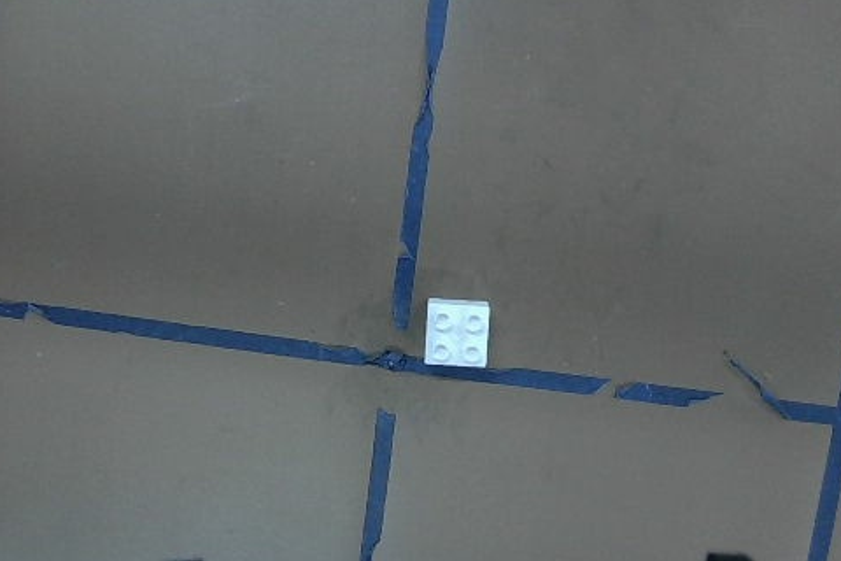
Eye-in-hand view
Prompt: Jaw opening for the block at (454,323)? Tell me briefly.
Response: Probably around 0.031 m.

